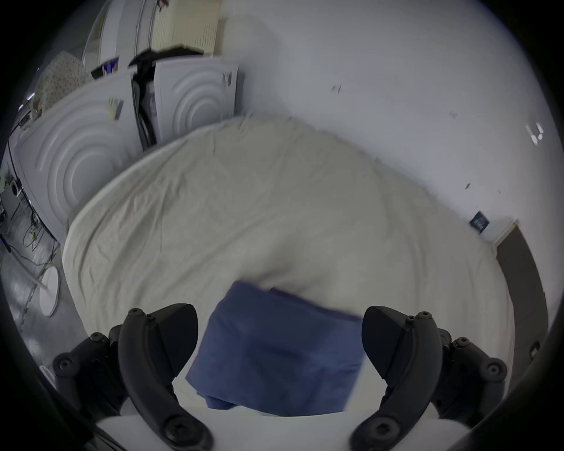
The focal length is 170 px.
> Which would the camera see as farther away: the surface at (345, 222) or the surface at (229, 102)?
Farther: the surface at (229, 102)
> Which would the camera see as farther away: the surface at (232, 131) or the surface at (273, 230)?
Farther: the surface at (232, 131)
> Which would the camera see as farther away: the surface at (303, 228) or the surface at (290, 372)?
Farther: the surface at (303, 228)
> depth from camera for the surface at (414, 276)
Maybe 12.2 in.
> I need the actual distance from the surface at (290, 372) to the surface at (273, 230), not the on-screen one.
9.8 in or so.
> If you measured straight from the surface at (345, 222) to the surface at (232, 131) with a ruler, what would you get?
Around 22.2 in, point to point.
